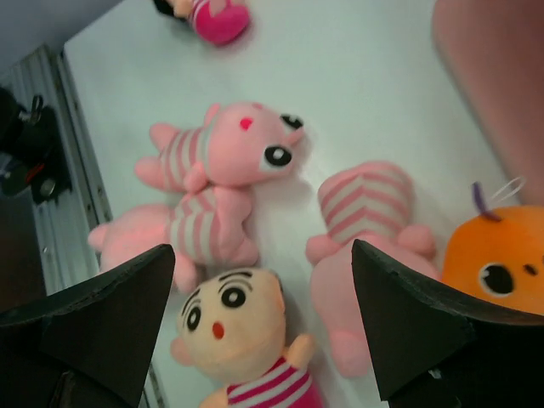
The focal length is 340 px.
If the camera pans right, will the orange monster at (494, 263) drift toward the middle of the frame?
Yes.
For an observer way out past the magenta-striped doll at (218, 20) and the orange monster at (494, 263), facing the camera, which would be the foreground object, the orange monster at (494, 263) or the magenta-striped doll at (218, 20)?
The magenta-striped doll.
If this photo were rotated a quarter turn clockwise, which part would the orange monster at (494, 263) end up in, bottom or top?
Bottom.
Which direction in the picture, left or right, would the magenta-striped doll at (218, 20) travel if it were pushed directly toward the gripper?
Right.
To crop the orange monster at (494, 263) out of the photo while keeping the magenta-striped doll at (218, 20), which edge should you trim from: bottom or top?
Bottom.
